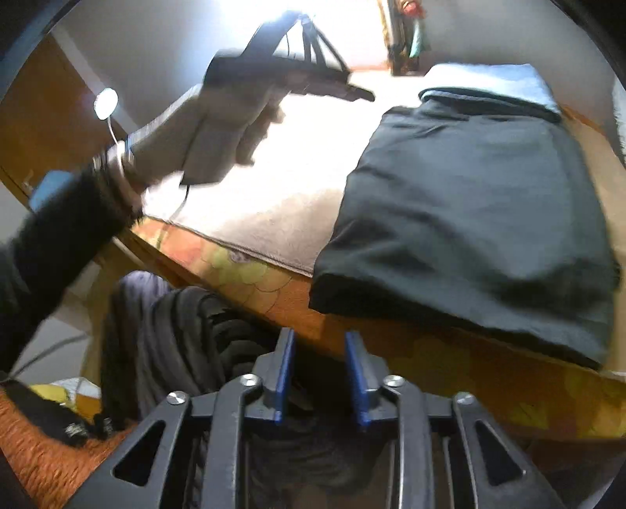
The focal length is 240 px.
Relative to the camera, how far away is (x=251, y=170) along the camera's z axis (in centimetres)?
32.5

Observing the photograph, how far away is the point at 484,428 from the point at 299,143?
36.7 centimetres

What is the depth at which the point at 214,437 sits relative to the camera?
48 mm

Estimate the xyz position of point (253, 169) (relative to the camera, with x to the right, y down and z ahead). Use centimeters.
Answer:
(-8.8, -14.4, 32.3)

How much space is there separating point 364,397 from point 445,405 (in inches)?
1.25

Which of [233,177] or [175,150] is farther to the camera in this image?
[233,177]

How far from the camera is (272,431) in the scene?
0.206 feet

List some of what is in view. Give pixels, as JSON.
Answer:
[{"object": "dark pants", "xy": [470, 219]}]

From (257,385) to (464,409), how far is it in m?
0.072

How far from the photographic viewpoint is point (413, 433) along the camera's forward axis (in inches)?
2.09

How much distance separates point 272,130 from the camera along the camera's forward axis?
1.268 ft

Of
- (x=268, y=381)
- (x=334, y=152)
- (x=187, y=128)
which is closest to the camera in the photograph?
(x=268, y=381)

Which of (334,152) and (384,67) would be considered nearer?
(334,152)

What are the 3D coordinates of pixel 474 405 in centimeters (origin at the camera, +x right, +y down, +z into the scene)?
(5.6, 4.8, 6.1)

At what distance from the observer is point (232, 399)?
64 mm

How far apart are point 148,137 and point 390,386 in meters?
0.257

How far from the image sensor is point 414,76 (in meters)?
0.365

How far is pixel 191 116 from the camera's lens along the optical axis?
0.157m
